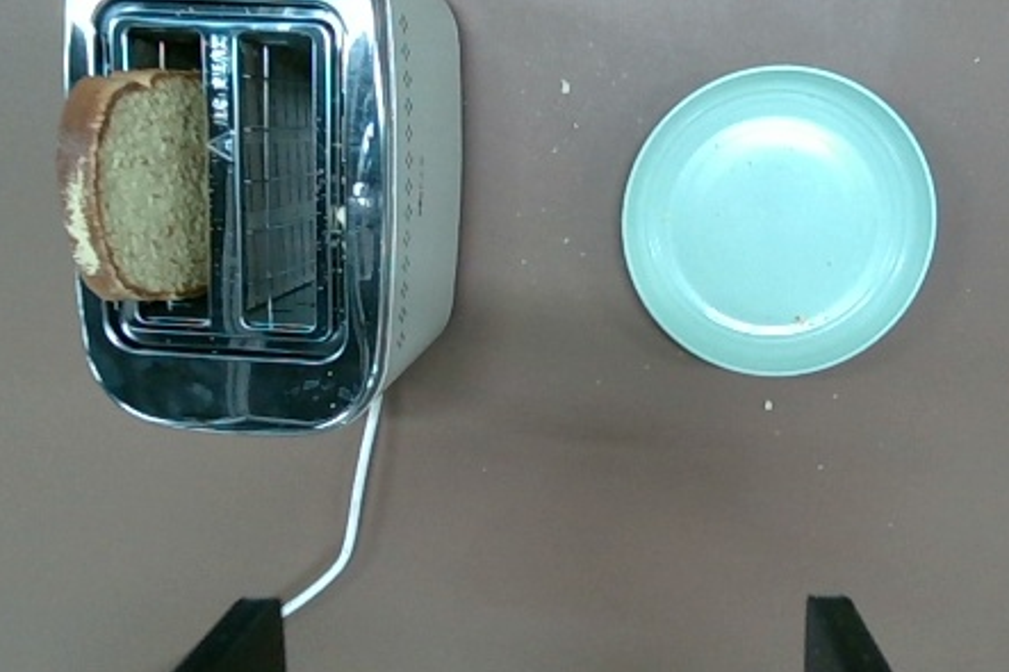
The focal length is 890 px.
[request] Splitting the photo down the middle, which half would be wrong to throw away if the toaster is needed, left or right?
[reply] left
[request] Which side of the image centre is crowded by the pale green plate near x=782, y=192, right or left?
[reply] right
